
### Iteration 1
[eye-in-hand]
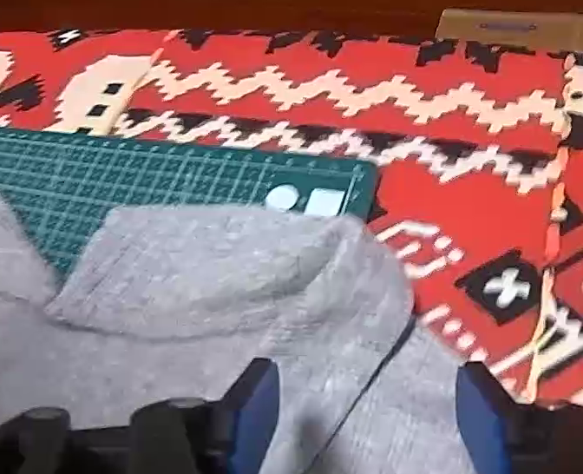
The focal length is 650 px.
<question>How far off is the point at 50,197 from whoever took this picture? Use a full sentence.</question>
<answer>The image puts the point at 50,197 at a depth of 0.296 m.</answer>
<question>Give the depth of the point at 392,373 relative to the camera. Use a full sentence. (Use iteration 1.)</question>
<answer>Along the camera's viewing axis, the point at 392,373 is 0.203 m out.</answer>

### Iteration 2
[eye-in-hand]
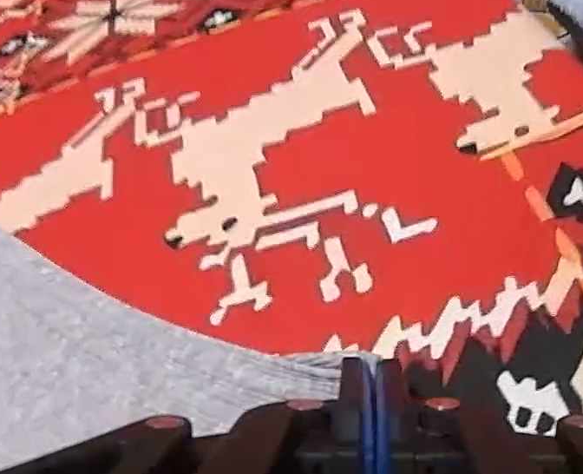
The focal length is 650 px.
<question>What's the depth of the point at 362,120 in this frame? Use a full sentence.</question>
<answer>Looking through the camera, the point at 362,120 is about 0.252 m away.</answer>
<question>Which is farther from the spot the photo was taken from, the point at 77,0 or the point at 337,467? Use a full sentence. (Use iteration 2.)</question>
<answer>As for the point at 77,0 and the point at 337,467, the farther away is the point at 77,0.</answer>

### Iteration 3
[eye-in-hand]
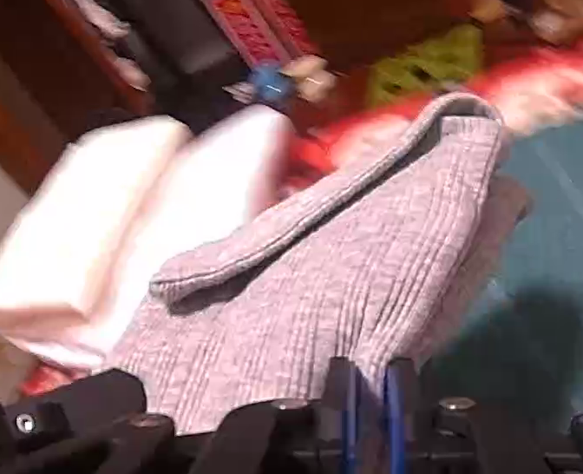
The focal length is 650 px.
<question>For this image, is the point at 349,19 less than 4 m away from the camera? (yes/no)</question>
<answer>yes</answer>
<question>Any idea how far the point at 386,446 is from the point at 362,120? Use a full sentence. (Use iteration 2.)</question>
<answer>Taking depth into account, the point at 386,446 and the point at 362,120 are 0.178 m apart.</answer>
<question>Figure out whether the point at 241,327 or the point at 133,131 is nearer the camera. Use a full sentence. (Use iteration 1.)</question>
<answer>Comparing the point at 133,131 and the point at 241,327, the smaller distance from the camera belongs to the point at 241,327.</answer>
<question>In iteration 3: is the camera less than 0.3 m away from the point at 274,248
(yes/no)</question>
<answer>yes</answer>
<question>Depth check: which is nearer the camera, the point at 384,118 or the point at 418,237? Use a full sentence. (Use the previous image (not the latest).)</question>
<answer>Of the point at 384,118 and the point at 418,237, the lower depth value goes to the point at 418,237.</answer>
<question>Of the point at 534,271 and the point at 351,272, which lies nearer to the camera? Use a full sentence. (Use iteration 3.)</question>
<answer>Between the point at 534,271 and the point at 351,272, the one more in the foreground is the point at 351,272.</answer>
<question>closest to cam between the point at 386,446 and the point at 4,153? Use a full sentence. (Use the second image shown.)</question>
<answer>Looking at the point at 386,446 and the point at 4,153, the camera sits closer to the point at 386,446.</answer>
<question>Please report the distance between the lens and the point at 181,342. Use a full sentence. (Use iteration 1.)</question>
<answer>The z-distance from the camera to the point at 181,342 is 0.227 m.</answer>
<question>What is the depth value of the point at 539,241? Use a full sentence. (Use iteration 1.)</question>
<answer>The camera is separated from the point at 539,241 by 0.224 m.</answer>
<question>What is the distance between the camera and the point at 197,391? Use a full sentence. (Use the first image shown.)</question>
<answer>From the lens, the point at 197,391 is about 0.214 m away.</answer>
